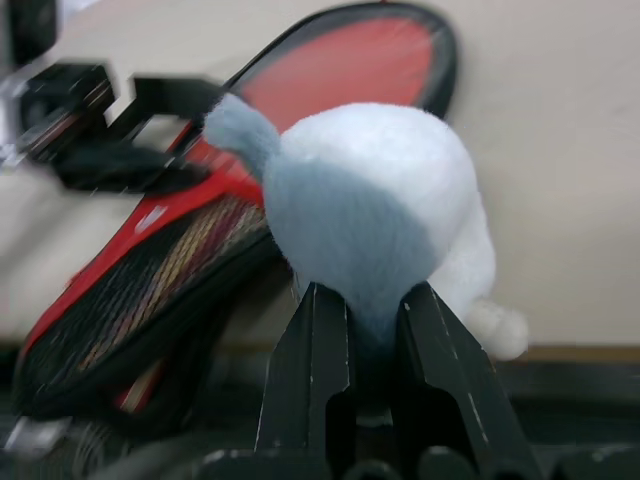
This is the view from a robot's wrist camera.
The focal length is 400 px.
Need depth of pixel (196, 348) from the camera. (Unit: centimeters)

Around 18.4 cm

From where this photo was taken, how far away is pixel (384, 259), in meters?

Around 0.071 m

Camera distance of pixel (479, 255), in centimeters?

Around 9.4 cm

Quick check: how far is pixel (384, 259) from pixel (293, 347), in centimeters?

Around 2.2 cm

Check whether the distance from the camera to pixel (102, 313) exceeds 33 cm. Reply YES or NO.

NO

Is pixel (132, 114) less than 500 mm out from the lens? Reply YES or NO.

YES

